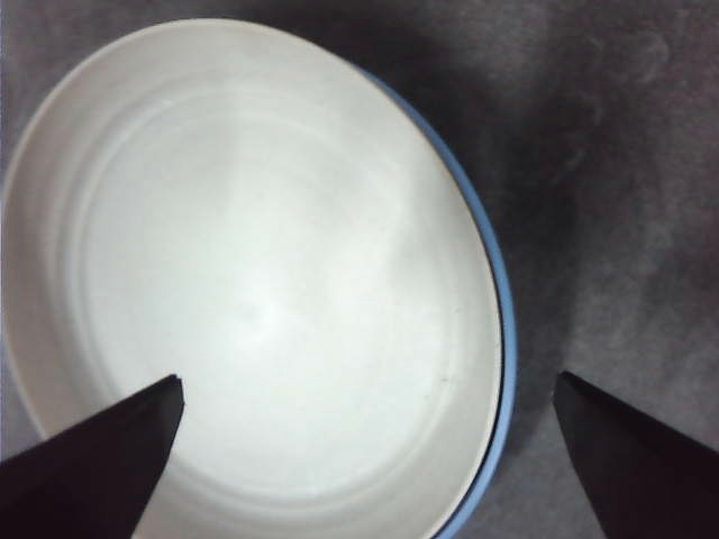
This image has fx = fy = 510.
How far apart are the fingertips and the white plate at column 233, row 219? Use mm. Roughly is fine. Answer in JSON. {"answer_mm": 113}
